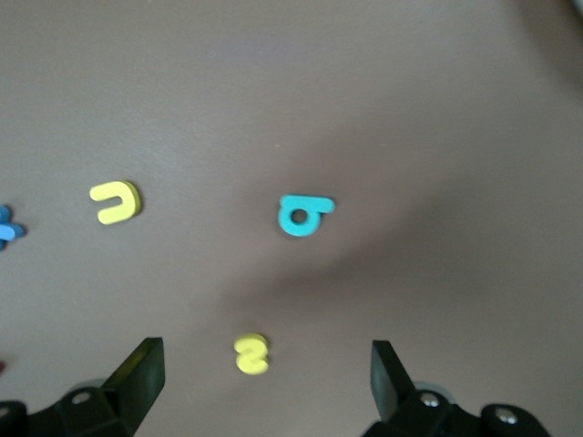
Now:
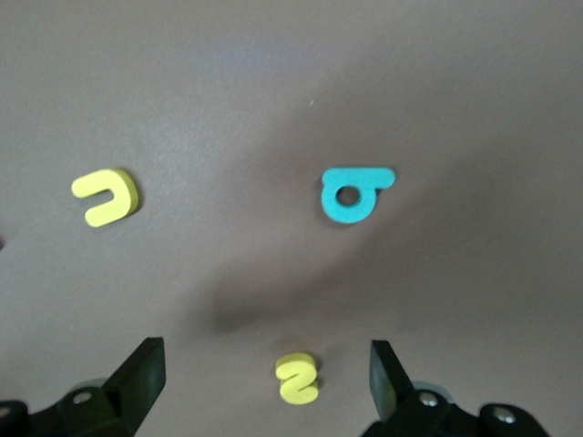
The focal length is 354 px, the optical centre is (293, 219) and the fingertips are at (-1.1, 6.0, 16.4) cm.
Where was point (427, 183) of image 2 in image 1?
[358, 211]
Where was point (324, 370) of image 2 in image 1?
[275, 349]
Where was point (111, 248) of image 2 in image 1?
[114, 241]
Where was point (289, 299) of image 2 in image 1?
[250, 291]
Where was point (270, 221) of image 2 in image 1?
[239, 230]
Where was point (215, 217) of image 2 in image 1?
[198, 223]
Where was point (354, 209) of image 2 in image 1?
[303, 227]
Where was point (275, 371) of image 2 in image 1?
[233, 346]
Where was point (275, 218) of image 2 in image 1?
[243, 228]
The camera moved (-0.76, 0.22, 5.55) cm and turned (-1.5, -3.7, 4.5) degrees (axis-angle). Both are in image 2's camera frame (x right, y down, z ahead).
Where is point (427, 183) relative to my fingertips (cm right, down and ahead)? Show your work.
Same point in image 1: (358, 211)
Lens distortion: small
Corrected for the turn = (358, 211) rotated by (1.5, 3.7, -4.5) degrees = (381, 195)
Parallax in x = 381 - 427 = -46 px
Pixels from centre = 381 - 293 = 88 px
Depth = (focal length * move right - pixels from centre * move ahead) / parallax = (354 * (-0.76) - 88 * 5.55) / (-46) = (-269.04 - 488.4) / (-46) = -757.44 / (-46) = 16.5 cm
Right of the camera = (x - centre x) * depth / focal length = (427 - 293) * 16.5 / 354 = 6.2 cm
Down from the camera = (y - centre y) * depth / focal length = (183 - 219) * 16.5 / 354 = -1.7 cm
Offset = (right, down, depth) - fingertips = (6.2, -1.7, 16.5) - (-1.1, 6.0, 16.4) = (7.3, -7.7, 0.1) cm
If I closed now, would that point be between the fingertips? no
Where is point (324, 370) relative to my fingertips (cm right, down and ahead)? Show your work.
Same point in image 1: (275, 349)
Lens distortion: small
Corrected for the turn = (275, 349) rotated by (1.5, 3.7, -4.5) degrees = (308, 339)
Parallax in y = 339 - 370 = -31 px
Pixels from centre = 339 - 219 = 120 px
Depth = (focal length * move down - pixels from centre * move ahead) / parallax = (354 * 0.22 - 120 * 5.55) / (-31) = (77.88 - 666) / (-31) = -588.12 / (-31) = 19.0 cm
Right of the camera = (x - centre x) * depth / focal length = (324 - 293) * 19.0 / 354 = 1.7 cm
Down from the camera = (y - centre y) * depth / focal length = (370 - 219) * 19.0 / 354 = 8.1 cm
Offset = (right, down, depth) - fingertips = (1.7, 8.1, 19.0) - (-1.1, 6.0, 16.4) = (2.8, 2.1, 2.6) cm
If I closed now, would that point be between the fingertips? no
